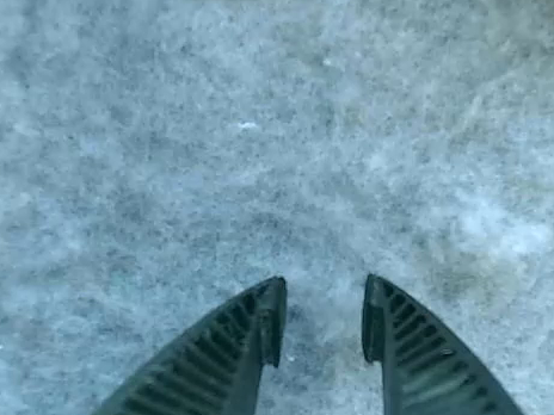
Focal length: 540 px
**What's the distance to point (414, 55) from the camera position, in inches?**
6 in

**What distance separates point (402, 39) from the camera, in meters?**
0.14 m

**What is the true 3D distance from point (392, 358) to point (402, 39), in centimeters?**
9 cm

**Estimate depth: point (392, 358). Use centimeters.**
10 cm

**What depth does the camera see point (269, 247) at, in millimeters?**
141 mm

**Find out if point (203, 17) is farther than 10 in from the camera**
Nope

